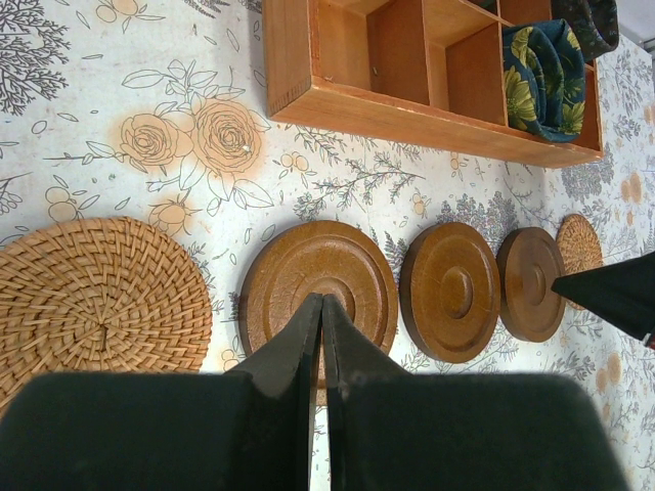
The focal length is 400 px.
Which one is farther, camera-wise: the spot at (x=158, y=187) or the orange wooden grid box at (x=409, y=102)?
the orange wooden grid box at (x=409, y=102)
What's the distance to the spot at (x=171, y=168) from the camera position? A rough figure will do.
Roughly 20 centimeters from the viewpoint.
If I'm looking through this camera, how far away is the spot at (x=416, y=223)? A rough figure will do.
Roughly 30 centimeters from the viewpoint.
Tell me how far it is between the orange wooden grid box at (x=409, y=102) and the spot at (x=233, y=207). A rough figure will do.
~12 centimeters
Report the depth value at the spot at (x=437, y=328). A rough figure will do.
Roughly 29 centimeters from the viewpoint.
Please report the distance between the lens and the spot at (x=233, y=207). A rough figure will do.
22 centimeters, roughly.
